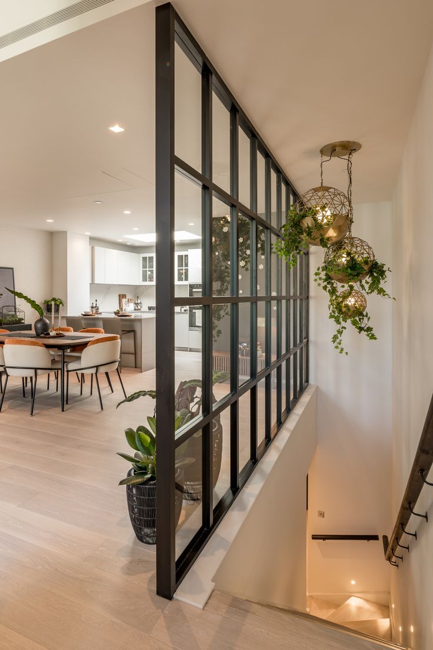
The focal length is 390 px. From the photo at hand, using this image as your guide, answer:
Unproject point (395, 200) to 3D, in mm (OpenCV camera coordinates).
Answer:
(1852, -1290, 3994)

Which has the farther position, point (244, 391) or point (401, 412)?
point (401, 412)

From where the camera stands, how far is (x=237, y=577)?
1.90 m

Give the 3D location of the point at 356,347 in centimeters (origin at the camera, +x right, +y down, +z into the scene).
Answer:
(176, 28, 484)

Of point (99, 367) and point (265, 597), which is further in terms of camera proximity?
point (99, 367)

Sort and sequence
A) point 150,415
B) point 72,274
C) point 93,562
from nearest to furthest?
point 93,562
point 150,415
point 72,274

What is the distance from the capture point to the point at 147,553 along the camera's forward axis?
1795 mm

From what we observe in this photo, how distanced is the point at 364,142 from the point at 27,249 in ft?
19.4

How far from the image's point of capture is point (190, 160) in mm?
1637

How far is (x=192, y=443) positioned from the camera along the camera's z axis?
171 centimetres

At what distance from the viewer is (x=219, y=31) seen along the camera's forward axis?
1593 millimetres

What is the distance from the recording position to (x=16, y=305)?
22.0ft

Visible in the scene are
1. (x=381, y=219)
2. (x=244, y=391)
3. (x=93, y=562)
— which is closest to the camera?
(x=93, y=562)

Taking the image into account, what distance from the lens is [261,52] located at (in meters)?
1.74

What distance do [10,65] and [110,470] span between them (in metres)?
2.42

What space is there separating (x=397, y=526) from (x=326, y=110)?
273cm

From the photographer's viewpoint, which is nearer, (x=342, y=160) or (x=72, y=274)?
(x=342, y=160)

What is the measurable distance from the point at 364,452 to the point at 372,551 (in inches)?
58.3

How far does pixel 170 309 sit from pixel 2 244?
6009 mm

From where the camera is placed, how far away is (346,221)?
2.53 meters

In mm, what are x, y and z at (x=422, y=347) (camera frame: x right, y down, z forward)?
(1237, 132, 2311)

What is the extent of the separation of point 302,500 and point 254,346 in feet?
7.45

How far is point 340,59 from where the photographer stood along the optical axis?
1.80 m
